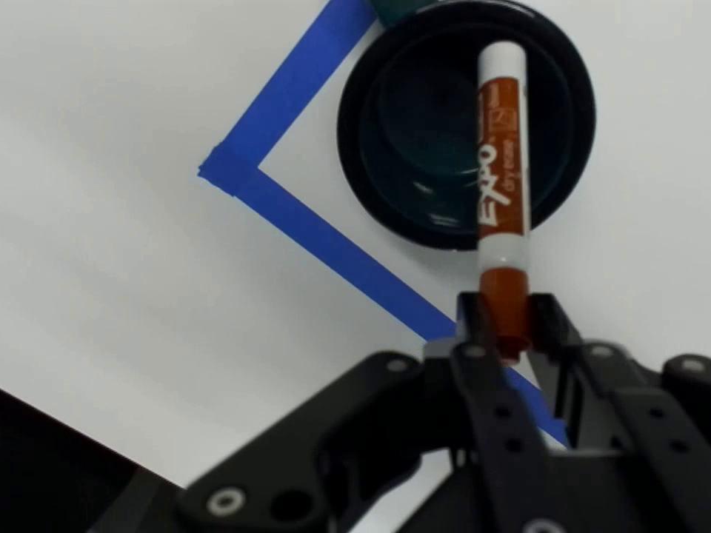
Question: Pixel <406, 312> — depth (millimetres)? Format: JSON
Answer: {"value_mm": 355}

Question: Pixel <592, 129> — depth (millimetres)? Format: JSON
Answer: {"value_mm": 210}

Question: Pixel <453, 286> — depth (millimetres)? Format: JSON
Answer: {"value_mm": 343}

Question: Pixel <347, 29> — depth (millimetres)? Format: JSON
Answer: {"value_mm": 287}

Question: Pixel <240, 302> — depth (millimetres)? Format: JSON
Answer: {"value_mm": 364}

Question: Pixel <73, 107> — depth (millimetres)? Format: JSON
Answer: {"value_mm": 320}

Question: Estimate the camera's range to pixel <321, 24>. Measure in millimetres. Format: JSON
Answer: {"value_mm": 287}

